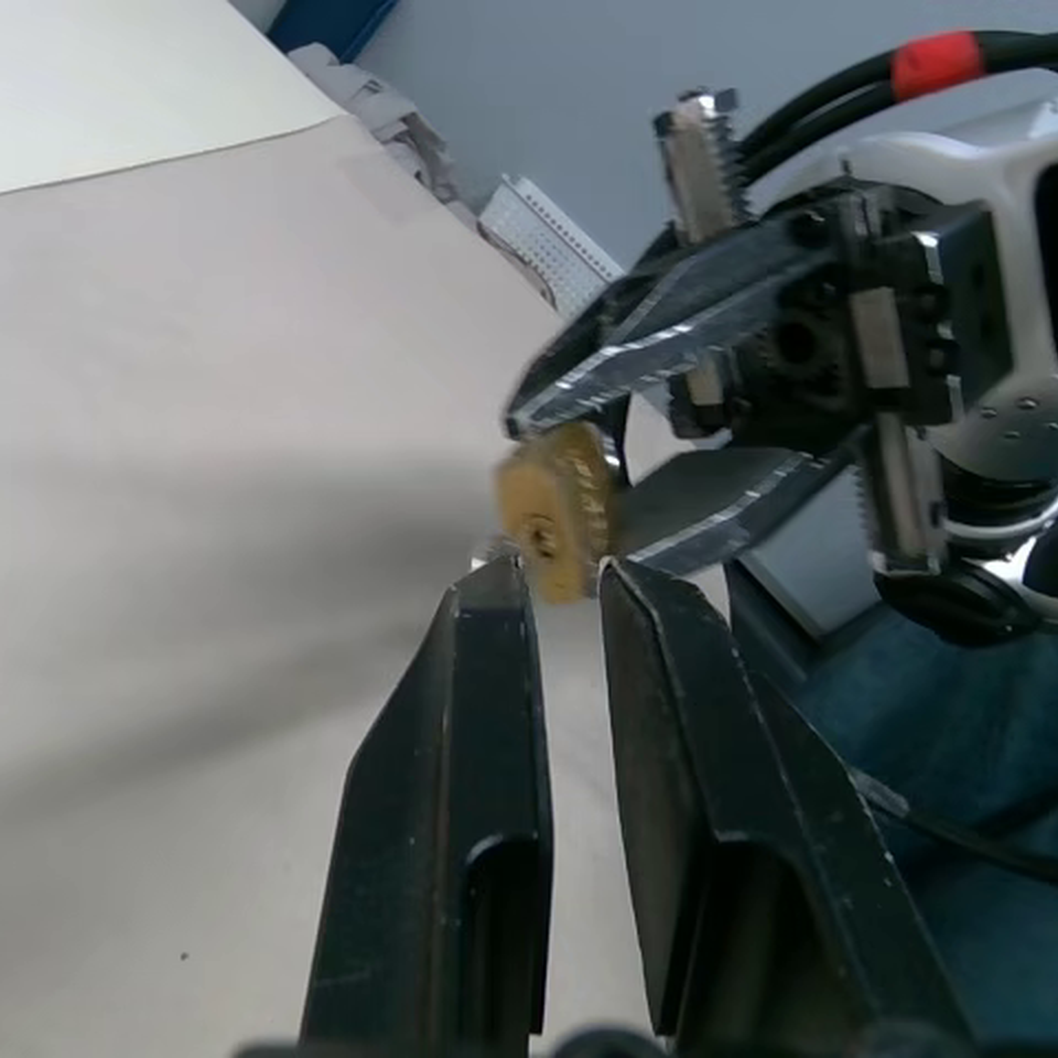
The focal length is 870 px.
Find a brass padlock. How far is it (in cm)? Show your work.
Position in the image: (556, 479)
Endpoints: (554, 430), (554, 600)
Size in the image = 600 - 430 = 170 px
True size ~ 2.6 cm
Distance = focal length * true size / size in the image = 870 * 2.6 / 170 = 13.3 cm
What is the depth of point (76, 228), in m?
0.32
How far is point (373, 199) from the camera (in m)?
0.55
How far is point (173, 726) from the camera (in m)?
0.21
